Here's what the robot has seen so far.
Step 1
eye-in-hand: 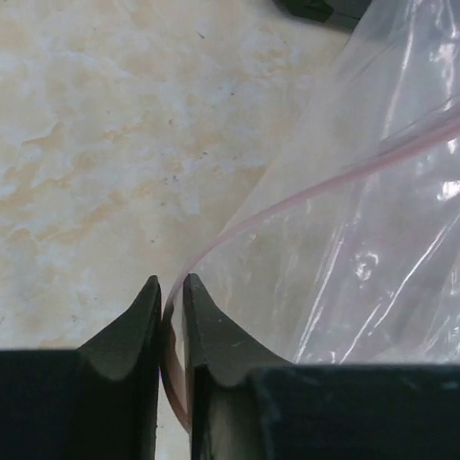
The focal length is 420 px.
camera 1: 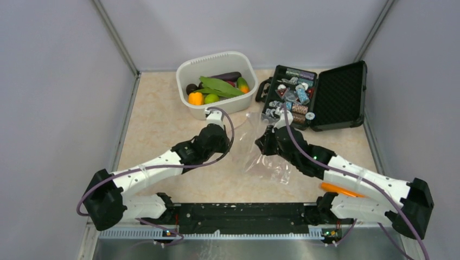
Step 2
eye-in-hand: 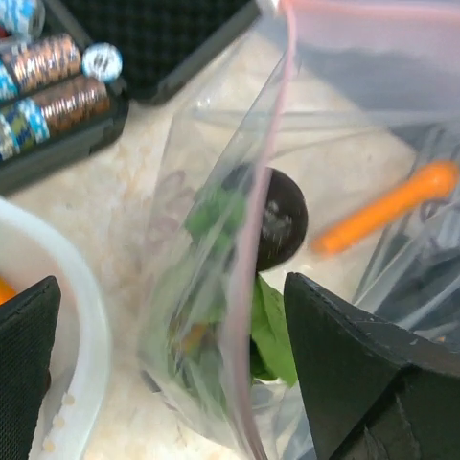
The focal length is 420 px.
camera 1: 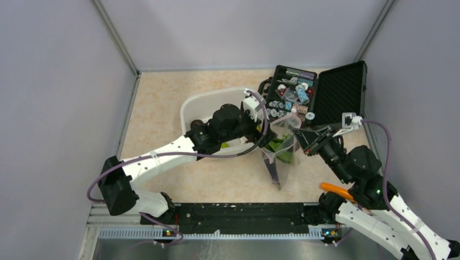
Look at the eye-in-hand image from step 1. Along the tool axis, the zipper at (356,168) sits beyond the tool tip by 16 centimetres.
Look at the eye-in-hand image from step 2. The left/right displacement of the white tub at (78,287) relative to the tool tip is 6 centimetres to the left.
